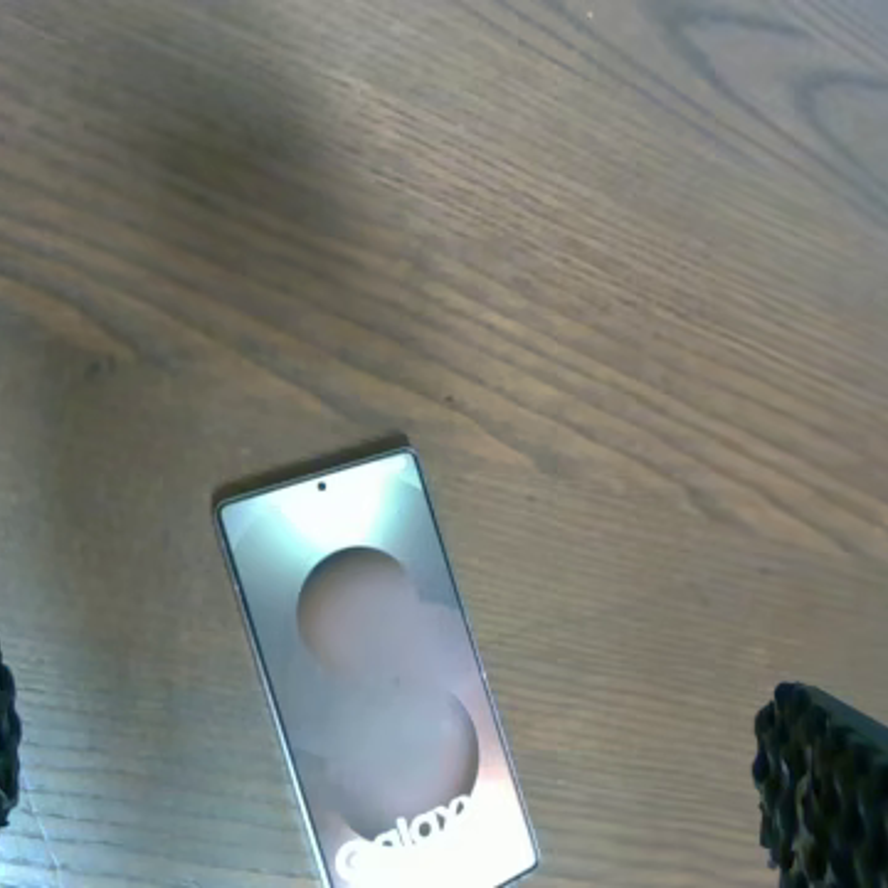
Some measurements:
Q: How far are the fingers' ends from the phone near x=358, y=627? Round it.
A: 0.19 metres
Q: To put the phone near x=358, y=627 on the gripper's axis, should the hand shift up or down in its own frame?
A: down
